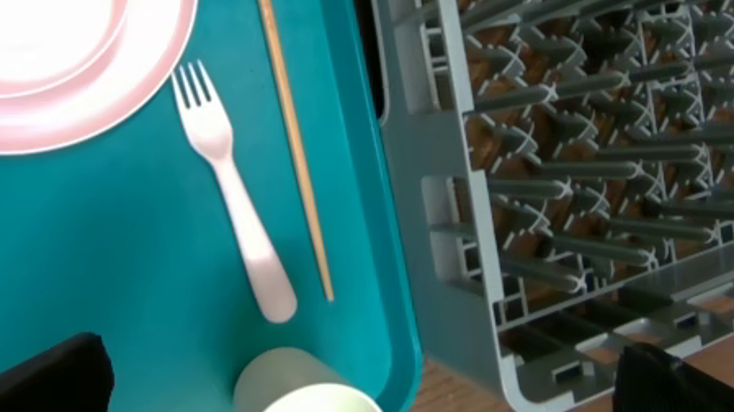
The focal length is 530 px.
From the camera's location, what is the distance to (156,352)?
305mm

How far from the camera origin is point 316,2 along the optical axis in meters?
0.320

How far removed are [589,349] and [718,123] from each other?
0.756 ft

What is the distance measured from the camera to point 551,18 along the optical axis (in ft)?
1.205

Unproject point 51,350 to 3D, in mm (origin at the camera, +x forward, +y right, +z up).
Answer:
(85, -50, -23)

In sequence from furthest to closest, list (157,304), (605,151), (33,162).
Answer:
(605,151), (157,304), (33,162)

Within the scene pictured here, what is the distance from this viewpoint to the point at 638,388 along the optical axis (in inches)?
3.57

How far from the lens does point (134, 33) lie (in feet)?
0.914

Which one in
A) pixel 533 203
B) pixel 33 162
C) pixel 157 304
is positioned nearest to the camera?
pixel 33 162

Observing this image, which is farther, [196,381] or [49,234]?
[196,381]

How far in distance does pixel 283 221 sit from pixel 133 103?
0.108 meters

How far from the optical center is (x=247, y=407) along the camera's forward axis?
0.872ft

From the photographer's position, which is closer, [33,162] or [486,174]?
[33,162]

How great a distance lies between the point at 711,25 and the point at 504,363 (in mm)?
332

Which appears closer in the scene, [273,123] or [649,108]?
[273,123]

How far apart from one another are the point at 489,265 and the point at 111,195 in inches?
8.06

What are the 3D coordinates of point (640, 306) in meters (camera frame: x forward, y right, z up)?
(0.373, 0.190, -0.070)

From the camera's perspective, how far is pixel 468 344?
0.968 ft

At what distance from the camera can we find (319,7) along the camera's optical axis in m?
0.321

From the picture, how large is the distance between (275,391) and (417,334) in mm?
118

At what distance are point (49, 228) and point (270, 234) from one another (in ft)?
0.387

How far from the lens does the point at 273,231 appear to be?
0.322m

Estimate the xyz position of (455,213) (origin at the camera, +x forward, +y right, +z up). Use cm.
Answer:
(28.3, 4.7, -0.4)
